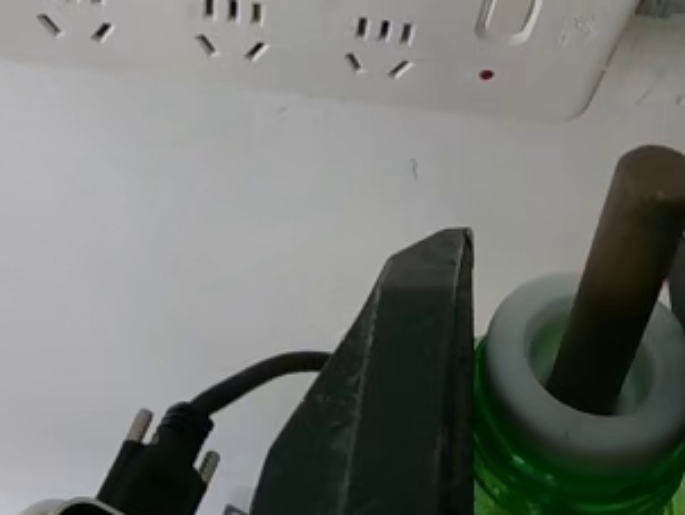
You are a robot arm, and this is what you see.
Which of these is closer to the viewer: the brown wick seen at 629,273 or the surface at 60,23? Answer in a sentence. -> For the brown wick seen at 629,273 versus the surface at 60,23, closer to the camera is the brown wick seen at 629,273.
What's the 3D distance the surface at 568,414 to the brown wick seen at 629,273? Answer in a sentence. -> The real-world distance between the surface at 568,414 and the brown wick seen at 629,273 is approximately 1.6 centimetres.
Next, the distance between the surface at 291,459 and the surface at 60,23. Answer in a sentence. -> Between the surface at 291,459 and the surface at 60,23, the distance is 22.1 centimetres.
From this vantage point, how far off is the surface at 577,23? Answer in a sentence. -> The distance from the camera to the surface at 577,23 is 24.3 centimetres.
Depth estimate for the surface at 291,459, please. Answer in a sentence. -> Judging by eye, the surface at 291,459 is 7.0 centimetres from the camera.
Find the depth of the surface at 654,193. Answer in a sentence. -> Along the camera's viewing axis, the surface at 654,193 is 6.7 centimetres out.
